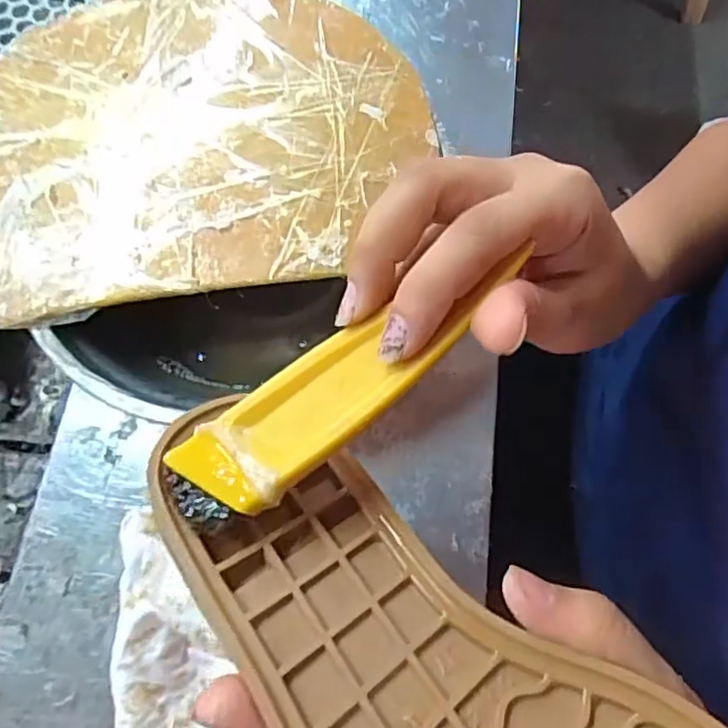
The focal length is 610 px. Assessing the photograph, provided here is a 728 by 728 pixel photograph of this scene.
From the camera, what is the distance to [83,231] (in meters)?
0.321

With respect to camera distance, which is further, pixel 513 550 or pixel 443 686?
pixel 513 550

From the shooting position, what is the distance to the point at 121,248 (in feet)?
1.043

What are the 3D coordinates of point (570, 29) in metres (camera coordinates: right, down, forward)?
(0.500, -0.809, 1.312)

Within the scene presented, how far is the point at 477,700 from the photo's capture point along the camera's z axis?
16.9cm

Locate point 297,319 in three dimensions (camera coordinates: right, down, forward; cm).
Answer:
(-3.4, -2.9, 36.4)

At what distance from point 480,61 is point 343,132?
0.154m

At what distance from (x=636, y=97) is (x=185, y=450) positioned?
1.488 metres

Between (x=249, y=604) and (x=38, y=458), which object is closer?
(x=249, y=604)

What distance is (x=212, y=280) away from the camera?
0.313 metres

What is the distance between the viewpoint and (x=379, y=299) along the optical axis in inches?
7.42

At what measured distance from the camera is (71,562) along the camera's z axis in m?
0.357

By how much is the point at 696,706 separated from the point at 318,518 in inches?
4.54

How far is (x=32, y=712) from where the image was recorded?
0.343 m

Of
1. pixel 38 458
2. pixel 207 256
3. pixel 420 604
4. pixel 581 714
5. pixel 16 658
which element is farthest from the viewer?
pixel 38 458

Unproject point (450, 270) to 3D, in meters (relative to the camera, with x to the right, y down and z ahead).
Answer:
(0.026, -0.027, 0.169)

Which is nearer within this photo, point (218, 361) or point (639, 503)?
point (639, 503)

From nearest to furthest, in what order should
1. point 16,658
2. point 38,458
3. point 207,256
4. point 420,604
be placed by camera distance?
point 420,604
point 207,256
point 16,658
point 38,458

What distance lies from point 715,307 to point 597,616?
0.168 meters

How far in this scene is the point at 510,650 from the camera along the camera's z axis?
17.3cm

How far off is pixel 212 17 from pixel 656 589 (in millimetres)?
397

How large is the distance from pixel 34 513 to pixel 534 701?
0.286m

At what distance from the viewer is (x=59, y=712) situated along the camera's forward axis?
1.121 ft
